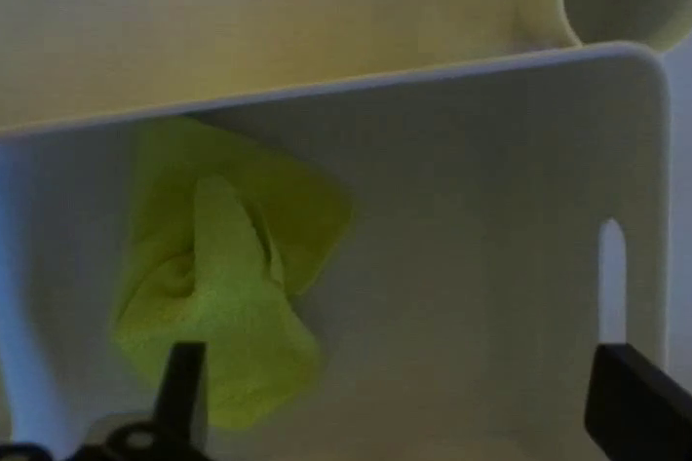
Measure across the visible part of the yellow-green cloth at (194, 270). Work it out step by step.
True size: about 12.7 cm
Edges: (126, 257), (303, 292)
Size in the image = sqrt((303 - 126)^2 + (292 - 257)^2) = 180 px
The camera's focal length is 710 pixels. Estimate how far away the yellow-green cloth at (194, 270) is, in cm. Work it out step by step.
Distance from the camera = focal length * true size / size in the image = 710 * 12.7 / 180 = 50.1 cm
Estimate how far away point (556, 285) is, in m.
0.476
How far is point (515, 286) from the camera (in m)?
0.521
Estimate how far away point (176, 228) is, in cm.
48.6
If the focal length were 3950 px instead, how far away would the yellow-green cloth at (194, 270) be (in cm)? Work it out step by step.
Distance from the camera = focal length * true size / size in the image = 3950 * 12.7 / 180 = 278.7 cm
